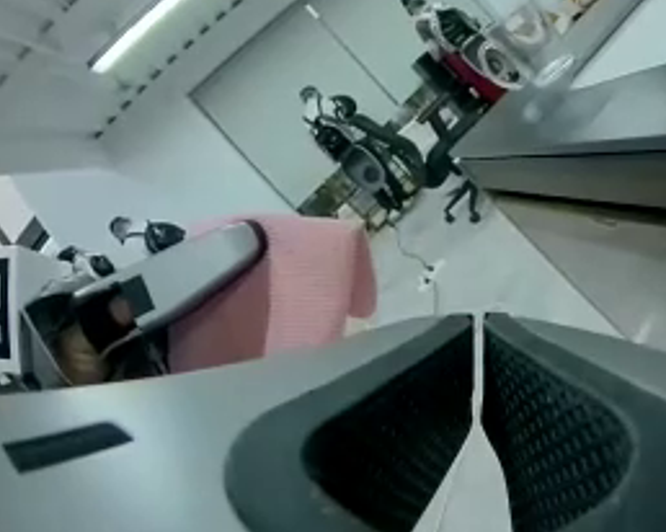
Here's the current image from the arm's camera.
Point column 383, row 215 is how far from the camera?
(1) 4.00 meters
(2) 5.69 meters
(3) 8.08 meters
(1)
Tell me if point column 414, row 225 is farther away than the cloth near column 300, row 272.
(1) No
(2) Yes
(2)
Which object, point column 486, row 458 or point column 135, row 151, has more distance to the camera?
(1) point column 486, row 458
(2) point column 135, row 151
(2)
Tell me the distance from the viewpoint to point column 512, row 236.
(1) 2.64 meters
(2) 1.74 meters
(2)
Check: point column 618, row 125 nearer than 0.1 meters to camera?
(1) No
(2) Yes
(1)
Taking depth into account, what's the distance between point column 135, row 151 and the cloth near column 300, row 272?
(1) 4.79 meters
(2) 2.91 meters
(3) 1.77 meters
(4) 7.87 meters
(1)
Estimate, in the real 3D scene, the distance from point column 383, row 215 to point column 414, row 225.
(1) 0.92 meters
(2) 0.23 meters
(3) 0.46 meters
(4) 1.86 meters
(1)
